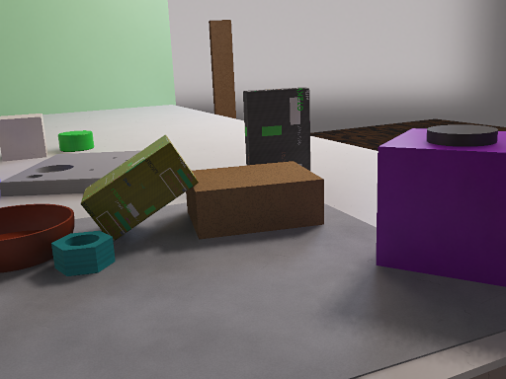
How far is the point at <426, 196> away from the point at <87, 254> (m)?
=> 0.20
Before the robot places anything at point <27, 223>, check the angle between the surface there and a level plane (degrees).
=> 65
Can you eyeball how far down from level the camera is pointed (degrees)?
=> 14
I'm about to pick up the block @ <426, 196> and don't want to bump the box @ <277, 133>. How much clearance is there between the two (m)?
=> 0.19
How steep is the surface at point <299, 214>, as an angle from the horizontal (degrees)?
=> 90
